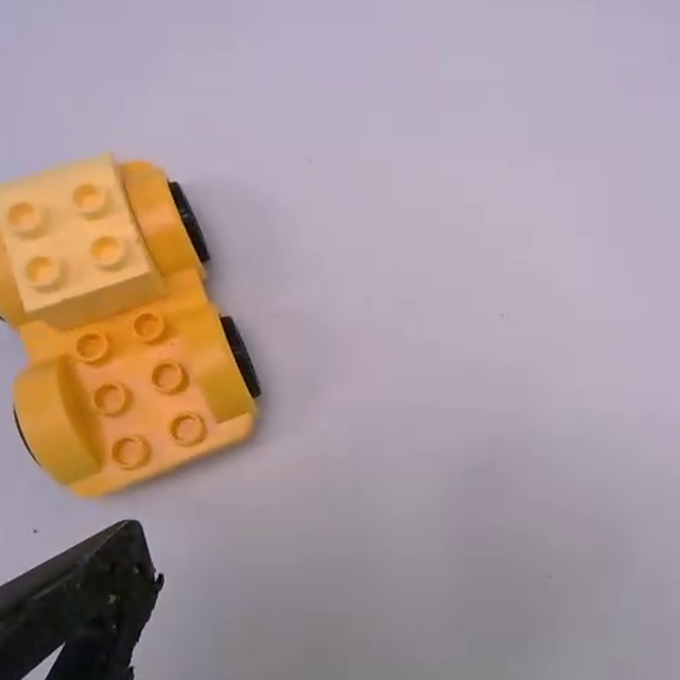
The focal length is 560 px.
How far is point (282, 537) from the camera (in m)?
0.17
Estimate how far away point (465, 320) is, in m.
0.20
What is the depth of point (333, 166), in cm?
20.6
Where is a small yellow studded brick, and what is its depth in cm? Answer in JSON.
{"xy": [81, 262], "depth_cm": 14.4}
